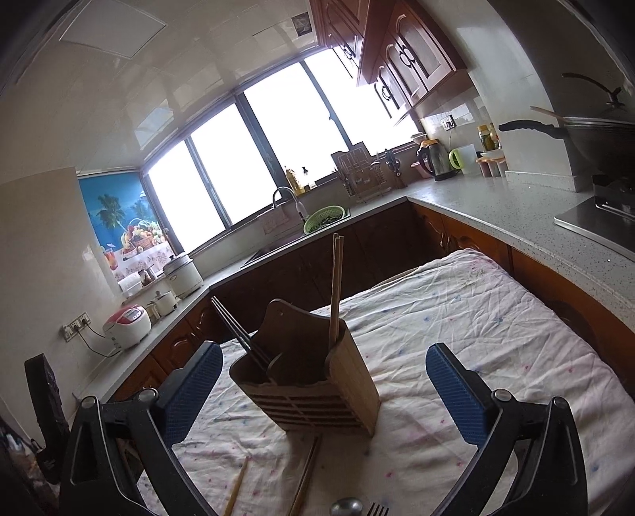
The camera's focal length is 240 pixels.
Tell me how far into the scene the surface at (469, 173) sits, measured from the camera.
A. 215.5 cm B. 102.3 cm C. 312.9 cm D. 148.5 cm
B
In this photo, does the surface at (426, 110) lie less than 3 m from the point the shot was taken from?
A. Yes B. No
A
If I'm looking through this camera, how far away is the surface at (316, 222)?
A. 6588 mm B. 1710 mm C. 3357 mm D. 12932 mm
B
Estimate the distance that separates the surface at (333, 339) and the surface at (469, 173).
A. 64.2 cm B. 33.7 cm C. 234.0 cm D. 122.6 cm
D
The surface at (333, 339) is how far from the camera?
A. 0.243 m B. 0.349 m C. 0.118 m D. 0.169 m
A
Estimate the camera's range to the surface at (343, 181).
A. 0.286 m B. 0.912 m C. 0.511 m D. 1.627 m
D
